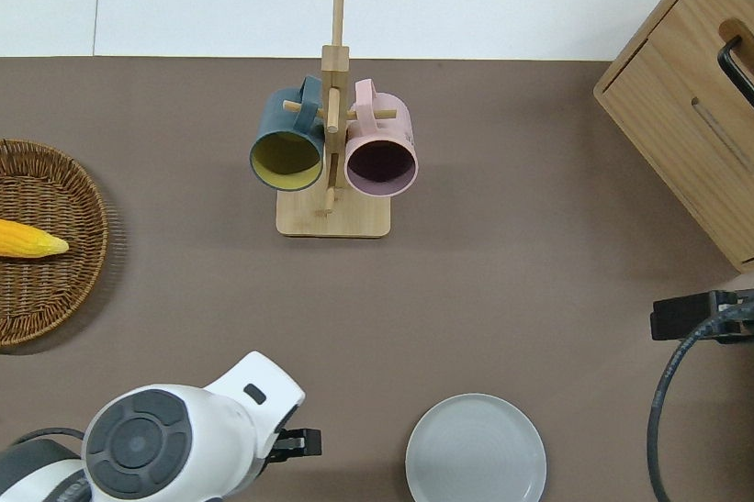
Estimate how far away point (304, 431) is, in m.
0.64
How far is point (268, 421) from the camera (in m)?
0.54
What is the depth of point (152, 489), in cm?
39.3
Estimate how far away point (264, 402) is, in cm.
54.8
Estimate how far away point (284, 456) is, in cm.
66.6
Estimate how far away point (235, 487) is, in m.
0.51
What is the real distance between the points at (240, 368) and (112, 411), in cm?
15.9
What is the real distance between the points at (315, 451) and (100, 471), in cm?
29.5
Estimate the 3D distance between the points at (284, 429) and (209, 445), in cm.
25.8
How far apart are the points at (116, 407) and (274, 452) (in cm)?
24.1
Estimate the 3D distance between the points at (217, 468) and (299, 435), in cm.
20.3
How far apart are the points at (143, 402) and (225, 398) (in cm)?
11.9
